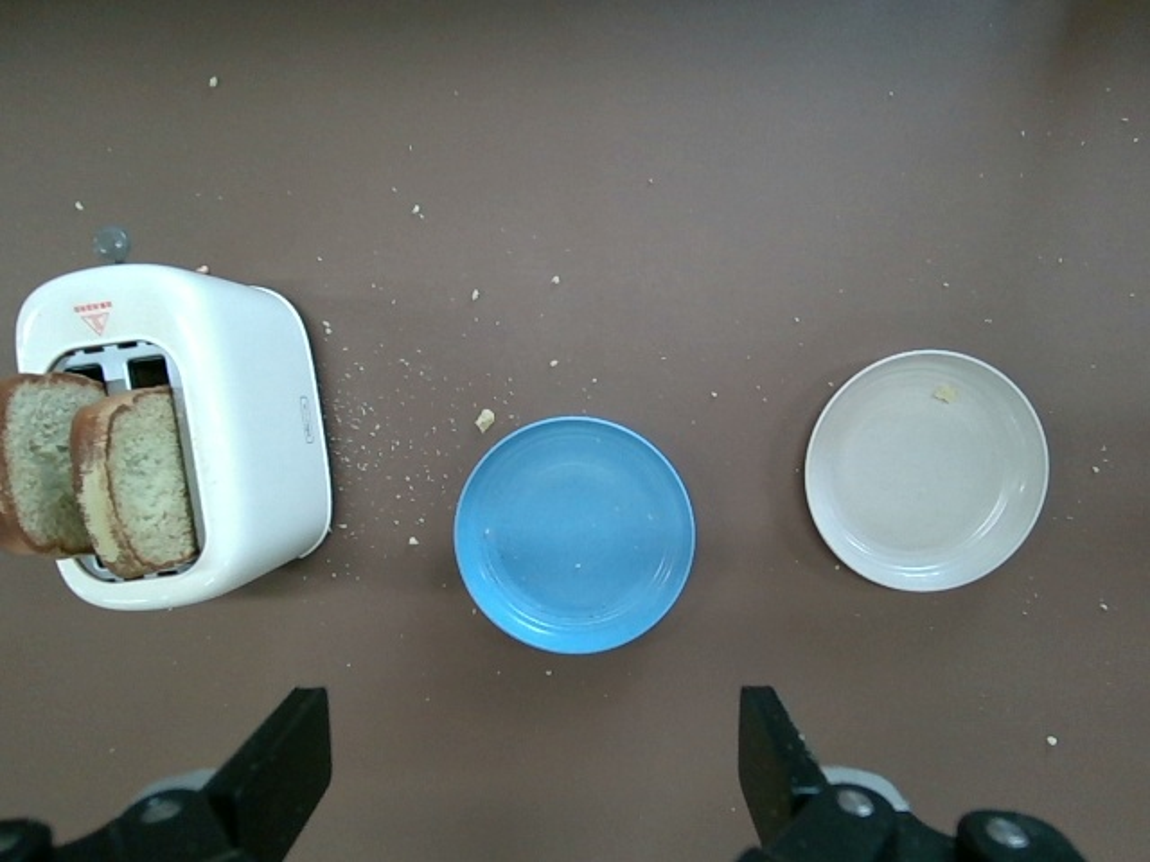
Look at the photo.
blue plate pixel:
(575, 532)
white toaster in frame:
yes
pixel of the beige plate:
(924, 473)
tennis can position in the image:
not found
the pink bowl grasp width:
not in this picture
